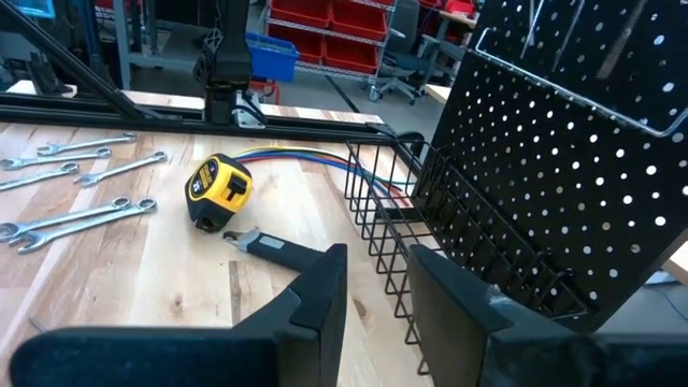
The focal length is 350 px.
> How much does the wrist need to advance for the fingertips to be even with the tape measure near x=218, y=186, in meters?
~0.291 meters
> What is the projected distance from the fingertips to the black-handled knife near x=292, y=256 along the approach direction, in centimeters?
~25.9 centimeters
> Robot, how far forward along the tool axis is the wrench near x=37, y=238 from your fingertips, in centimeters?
~23.2 centimeters
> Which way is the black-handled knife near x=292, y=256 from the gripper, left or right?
Left
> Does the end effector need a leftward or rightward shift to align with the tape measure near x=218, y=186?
Left
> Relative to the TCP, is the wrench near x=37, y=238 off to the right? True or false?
False
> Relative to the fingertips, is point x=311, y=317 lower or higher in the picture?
Lower
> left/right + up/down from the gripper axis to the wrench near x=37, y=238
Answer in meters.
0.340 meters to the left, then 0.116 meters down
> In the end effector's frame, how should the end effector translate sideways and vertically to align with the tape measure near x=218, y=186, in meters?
0.160 meters to the left, then 0.078 meters down
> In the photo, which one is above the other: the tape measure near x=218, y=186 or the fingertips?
The tape measure near x=218, y=186
